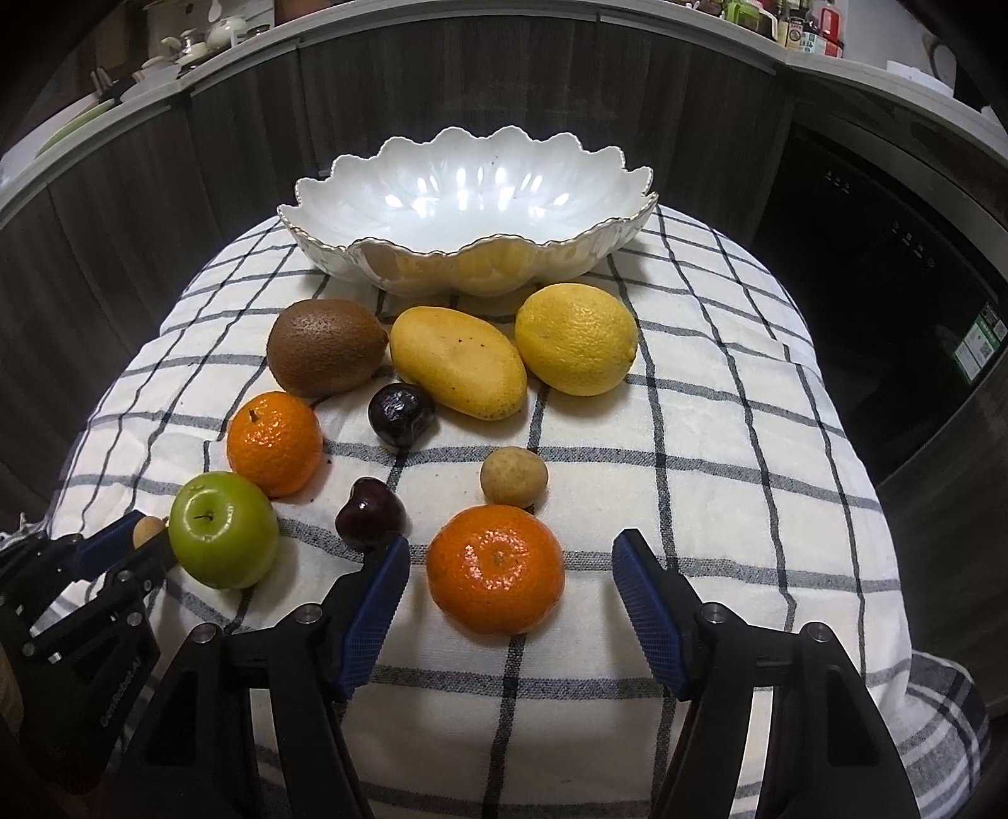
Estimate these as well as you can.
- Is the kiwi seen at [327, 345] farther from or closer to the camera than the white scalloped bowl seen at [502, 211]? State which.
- Closer
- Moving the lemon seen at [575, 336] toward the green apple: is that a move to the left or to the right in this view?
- Left
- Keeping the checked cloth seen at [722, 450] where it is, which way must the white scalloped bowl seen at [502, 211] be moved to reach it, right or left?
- Right
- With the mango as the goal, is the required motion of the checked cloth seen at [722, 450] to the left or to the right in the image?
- Left
